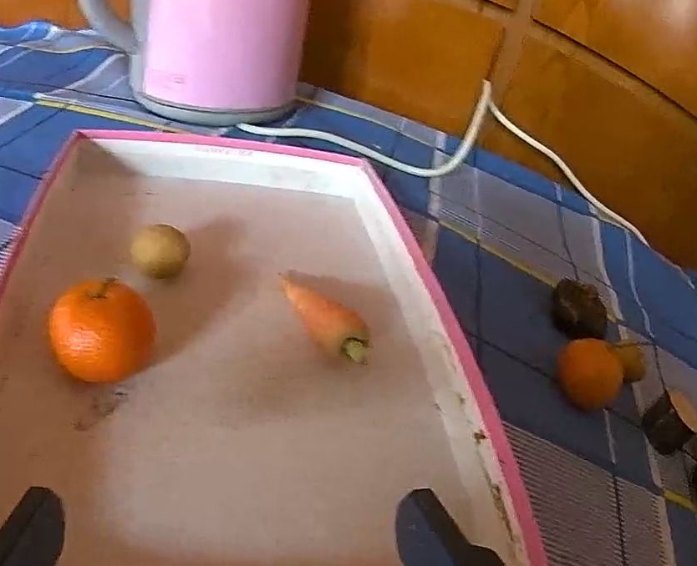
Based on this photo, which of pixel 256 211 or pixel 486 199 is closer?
pixel 256 211

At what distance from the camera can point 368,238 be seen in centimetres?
31.1

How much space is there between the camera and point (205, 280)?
239 millimetres

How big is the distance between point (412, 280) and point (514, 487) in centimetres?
12.0

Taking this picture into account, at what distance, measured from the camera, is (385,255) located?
0.290 meters

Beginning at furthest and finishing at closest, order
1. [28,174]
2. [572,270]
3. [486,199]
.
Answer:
[486,199]
[572,270]
[28,174]

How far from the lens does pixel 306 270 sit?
26.8 centimetres

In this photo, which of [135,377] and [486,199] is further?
[486,199]

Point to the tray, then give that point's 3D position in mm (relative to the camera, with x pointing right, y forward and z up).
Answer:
[450,323], at (46, 227, -17)

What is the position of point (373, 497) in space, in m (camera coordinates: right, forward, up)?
(0.012, 0.176, -0.077)

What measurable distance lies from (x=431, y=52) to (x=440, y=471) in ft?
1.499

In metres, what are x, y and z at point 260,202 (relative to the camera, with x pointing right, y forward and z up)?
(-0.052, 0.309, 0.050)

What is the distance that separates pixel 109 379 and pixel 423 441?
12.6 centimetres

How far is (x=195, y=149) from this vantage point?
11.93 inches

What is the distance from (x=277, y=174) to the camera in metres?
0.324

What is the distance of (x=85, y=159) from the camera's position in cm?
27.9

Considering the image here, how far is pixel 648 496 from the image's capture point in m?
0.235

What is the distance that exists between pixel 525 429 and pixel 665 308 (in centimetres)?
28.8
